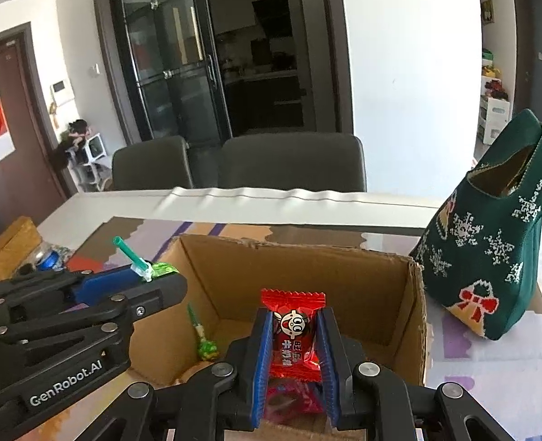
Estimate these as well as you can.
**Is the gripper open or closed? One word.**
Closed

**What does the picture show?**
A black gripper holds a shiny red packet above an open cardboard box on a table, with a dark green patterned bag to the right and chairs behind.

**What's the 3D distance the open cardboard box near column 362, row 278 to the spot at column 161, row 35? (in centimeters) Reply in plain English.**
Close to 176.2 centimeters.

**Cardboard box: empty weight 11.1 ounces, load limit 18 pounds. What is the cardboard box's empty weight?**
The cardboard box's empty weight is 11.1 ounces.

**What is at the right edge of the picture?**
It is a dark green fabric bag with a white floral pattern.

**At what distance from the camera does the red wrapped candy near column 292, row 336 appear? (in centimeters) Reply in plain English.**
I'd estimate 11.4 centimeters.

